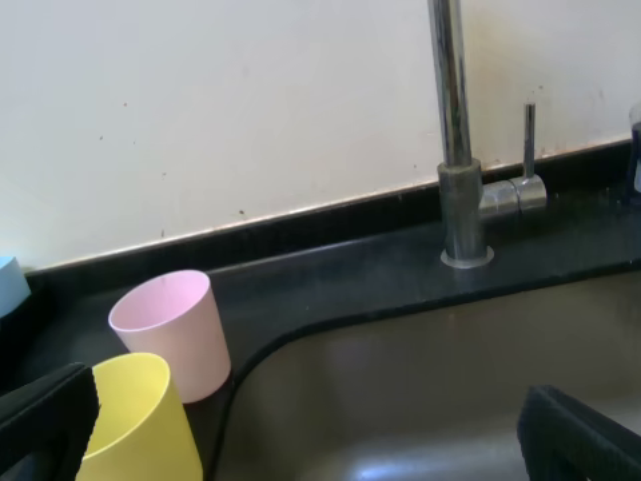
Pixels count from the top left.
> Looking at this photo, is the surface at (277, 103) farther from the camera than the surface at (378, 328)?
yes
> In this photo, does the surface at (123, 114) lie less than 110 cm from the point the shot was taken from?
yes
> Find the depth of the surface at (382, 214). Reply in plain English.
The camera is 51.1 cm from the surface at (382, 214).
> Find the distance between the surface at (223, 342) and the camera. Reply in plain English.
Close to 35.9 cm.
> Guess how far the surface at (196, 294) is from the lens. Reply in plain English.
It's about 36.2 cm away.
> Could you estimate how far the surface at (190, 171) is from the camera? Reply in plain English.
It's about 49.9 cm away.
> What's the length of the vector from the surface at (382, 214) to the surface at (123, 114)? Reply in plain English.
It comes to 30.9 cm.
